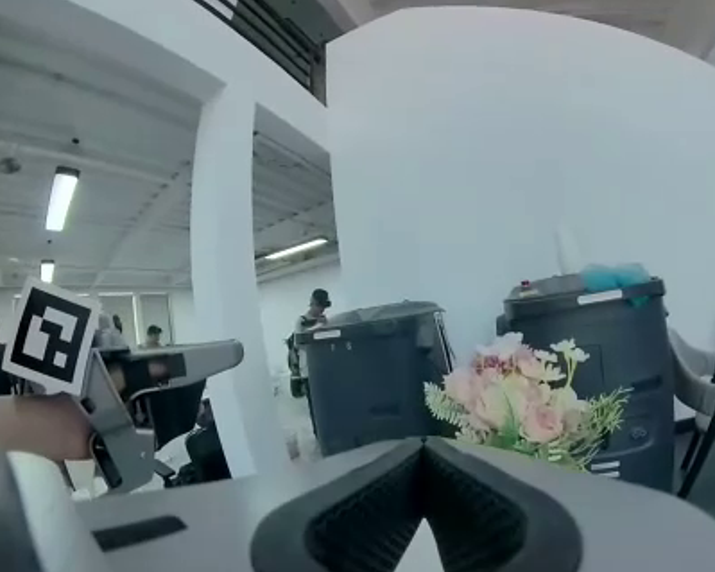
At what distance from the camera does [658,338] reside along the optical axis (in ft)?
1.583

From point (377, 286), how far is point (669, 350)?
5.110 ft

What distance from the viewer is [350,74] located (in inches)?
79.18

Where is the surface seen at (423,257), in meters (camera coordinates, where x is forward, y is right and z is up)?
(1.627, 0.401, 0.180)

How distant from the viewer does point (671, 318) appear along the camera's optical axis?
2.852 feet

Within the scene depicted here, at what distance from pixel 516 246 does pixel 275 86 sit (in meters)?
1.819

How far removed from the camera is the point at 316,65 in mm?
2261

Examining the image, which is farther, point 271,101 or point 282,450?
point 271,101

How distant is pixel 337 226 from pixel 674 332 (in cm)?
205.7

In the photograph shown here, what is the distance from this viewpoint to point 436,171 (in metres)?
1.602

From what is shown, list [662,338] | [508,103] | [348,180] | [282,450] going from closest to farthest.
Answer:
[662,338], [282,450], [508,103], [348,180]

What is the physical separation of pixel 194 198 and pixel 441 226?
1.358 metres

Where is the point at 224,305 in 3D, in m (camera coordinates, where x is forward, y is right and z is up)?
(1.160, -0.574, -0.079)

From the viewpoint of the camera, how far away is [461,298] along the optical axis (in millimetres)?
1496

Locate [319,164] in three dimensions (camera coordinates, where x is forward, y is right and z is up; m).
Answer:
(2.191, -0.333, 0.997)

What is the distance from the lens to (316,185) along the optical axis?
2.969 metres

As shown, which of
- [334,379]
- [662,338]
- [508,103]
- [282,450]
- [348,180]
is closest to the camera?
[662,338]

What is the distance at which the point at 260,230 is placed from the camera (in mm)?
4067

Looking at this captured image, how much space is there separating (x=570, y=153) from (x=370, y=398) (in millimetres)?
1702

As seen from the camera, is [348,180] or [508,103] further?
[348,180]

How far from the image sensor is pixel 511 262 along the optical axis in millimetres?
1358

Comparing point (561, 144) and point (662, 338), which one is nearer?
point (662, 338)

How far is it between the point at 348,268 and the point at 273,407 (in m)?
1.036
